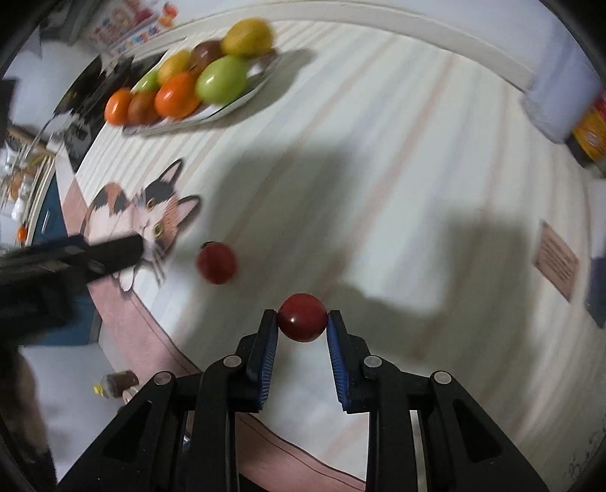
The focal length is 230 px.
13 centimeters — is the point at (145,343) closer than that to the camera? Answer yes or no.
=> No
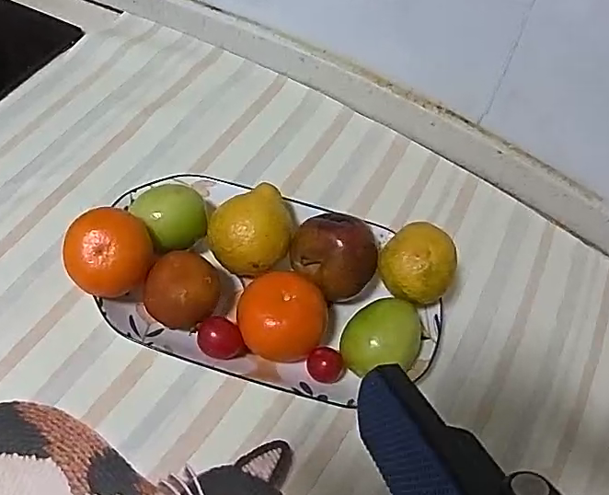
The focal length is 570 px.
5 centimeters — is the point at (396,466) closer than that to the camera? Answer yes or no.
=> No
